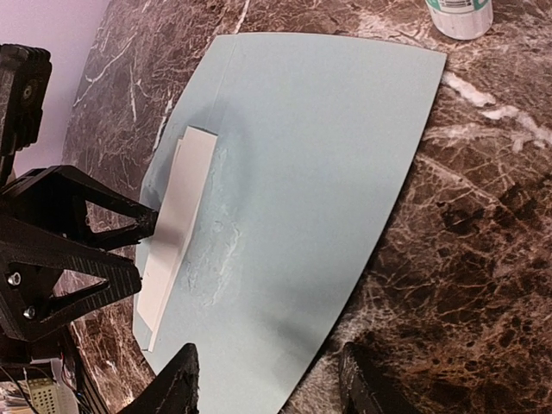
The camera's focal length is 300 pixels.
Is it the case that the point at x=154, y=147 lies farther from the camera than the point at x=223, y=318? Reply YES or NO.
YES.
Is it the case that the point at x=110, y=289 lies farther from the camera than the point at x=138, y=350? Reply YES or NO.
NO.
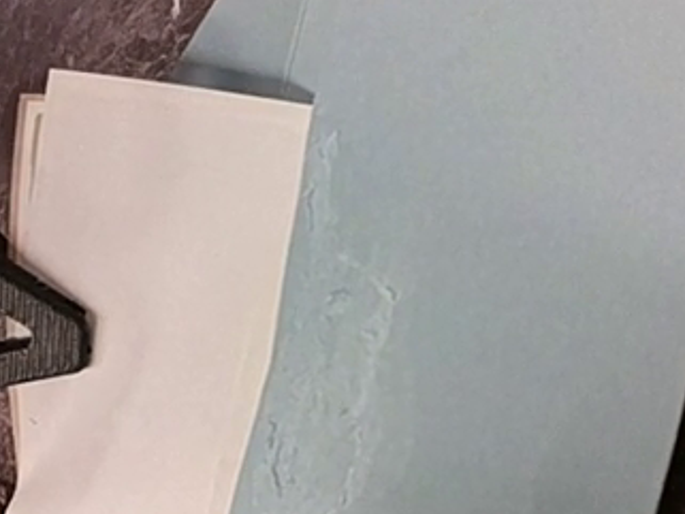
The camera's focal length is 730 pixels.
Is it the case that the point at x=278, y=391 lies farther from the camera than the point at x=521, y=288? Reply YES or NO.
YES.
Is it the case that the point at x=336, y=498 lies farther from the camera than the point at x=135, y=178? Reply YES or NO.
NO.
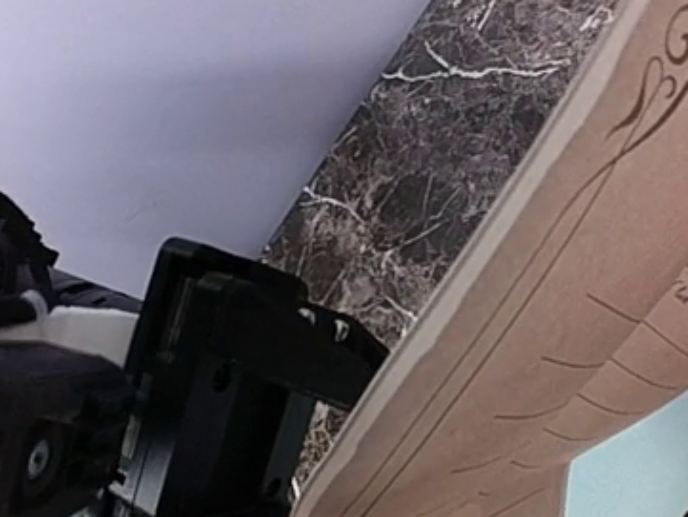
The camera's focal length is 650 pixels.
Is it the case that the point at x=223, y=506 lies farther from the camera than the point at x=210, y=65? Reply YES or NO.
NO.
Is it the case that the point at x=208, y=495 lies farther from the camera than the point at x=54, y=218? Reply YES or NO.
NO.
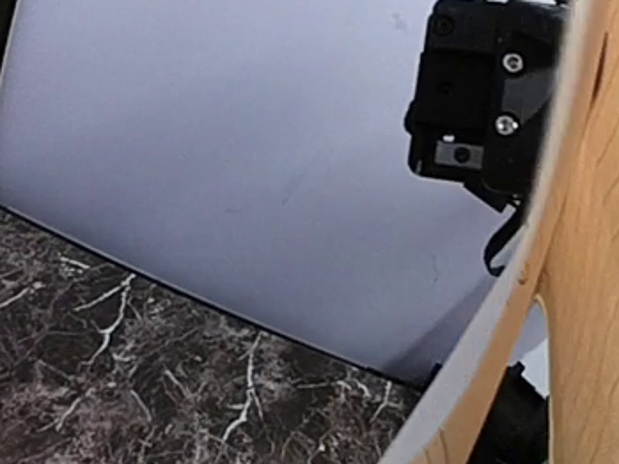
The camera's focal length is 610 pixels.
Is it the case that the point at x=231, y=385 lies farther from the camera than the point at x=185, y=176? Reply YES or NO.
NO.
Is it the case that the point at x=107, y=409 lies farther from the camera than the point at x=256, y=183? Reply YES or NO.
NO.
